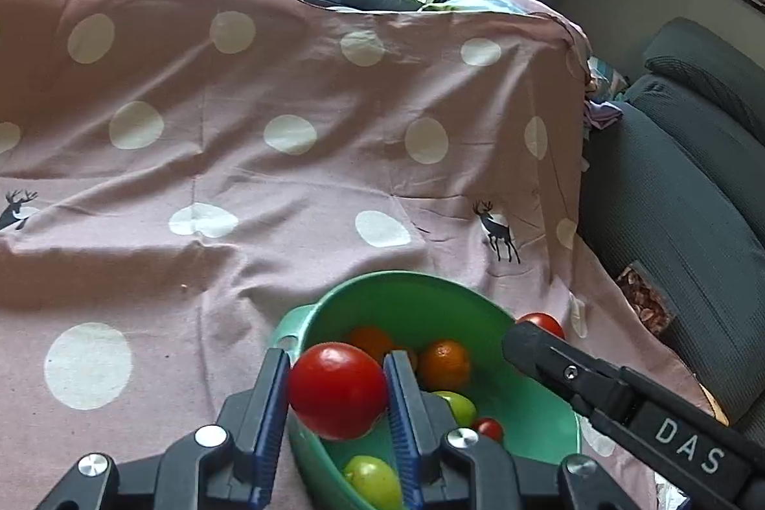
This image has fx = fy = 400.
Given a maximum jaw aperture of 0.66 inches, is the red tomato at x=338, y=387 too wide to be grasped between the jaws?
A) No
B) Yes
B
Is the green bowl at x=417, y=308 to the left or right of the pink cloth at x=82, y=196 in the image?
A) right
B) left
A
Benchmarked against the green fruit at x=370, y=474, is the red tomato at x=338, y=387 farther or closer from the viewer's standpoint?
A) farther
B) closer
B
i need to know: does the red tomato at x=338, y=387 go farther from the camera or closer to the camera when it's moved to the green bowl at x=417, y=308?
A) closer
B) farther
B
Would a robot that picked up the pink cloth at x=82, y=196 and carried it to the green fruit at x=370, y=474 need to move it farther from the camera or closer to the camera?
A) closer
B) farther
A
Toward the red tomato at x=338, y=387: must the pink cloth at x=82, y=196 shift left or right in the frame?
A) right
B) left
A
